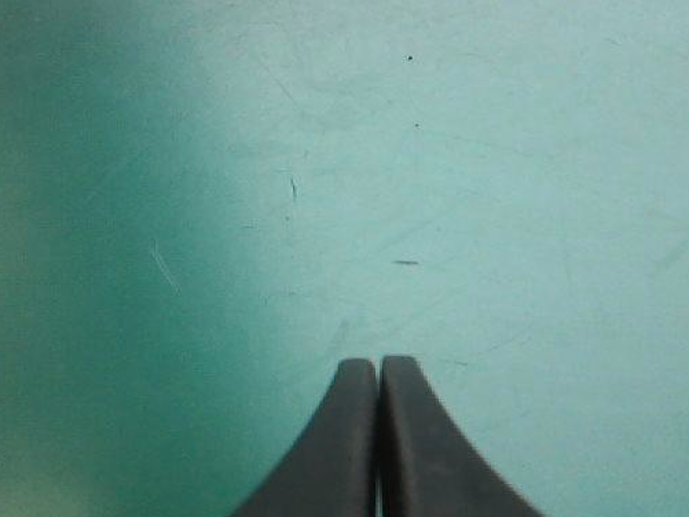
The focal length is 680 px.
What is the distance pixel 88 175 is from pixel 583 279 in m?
0.181

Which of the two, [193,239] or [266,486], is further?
[193,239]

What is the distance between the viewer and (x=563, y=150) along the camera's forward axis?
257 mm

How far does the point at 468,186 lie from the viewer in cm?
25.1

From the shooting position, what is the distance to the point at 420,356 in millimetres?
230

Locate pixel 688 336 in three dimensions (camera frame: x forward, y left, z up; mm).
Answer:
(234, -119, -27)

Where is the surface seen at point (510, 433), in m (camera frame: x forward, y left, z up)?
(0.222, -0.054, -0.057)

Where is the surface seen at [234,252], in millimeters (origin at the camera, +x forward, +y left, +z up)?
(240, 38, 2)

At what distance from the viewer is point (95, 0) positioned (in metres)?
0.274

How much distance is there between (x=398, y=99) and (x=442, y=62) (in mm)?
25

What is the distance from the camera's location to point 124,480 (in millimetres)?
215

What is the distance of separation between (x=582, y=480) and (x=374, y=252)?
0.100 meters

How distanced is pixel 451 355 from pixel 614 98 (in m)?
0.125

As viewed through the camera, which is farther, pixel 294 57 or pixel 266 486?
pixel 294 57

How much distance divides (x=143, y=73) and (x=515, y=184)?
14.8 cm

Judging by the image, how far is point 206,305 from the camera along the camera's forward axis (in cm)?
23.4

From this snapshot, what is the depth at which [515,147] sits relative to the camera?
0.257 meters

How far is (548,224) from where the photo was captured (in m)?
0.246

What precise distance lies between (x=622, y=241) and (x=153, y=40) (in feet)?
0.640

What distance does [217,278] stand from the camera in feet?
0.778
